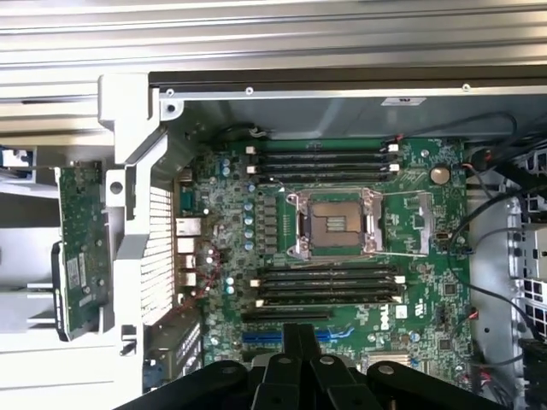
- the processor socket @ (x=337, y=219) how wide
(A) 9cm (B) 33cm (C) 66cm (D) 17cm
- A
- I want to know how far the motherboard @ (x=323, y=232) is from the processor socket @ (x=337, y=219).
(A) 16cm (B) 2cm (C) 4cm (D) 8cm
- B
